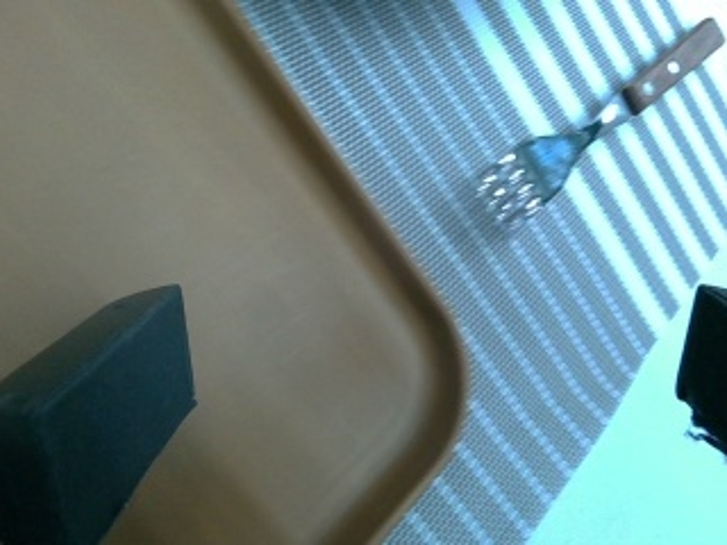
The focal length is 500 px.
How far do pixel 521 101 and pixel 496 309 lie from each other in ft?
0.263

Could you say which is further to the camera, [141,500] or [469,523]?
[469,523]

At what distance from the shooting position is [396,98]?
0.523 feet

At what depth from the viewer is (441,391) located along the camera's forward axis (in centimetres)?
14.6

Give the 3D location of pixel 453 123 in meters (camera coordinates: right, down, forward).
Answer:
(0.031, -0.051, 0.167)

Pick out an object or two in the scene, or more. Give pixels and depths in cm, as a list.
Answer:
- spatula (525,180): 17.9 cm
- placemat (591,260): 18.8 cm

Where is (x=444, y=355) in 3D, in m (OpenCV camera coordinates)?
(0.024, 0.025, 0.147)

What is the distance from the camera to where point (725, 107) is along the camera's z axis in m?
0.246

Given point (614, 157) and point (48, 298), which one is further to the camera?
point (614, 157)

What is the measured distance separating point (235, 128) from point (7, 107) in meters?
0.050

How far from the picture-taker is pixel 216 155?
13.2 cm

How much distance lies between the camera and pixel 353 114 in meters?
0.152

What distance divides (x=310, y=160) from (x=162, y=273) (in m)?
0.050

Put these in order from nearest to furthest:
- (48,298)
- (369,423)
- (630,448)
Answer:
(48,298), (369,423), (630,448)

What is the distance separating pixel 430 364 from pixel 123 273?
8.6cm

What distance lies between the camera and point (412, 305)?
0.147 m

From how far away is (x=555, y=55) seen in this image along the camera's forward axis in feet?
0.634

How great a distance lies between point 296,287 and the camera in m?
0.136
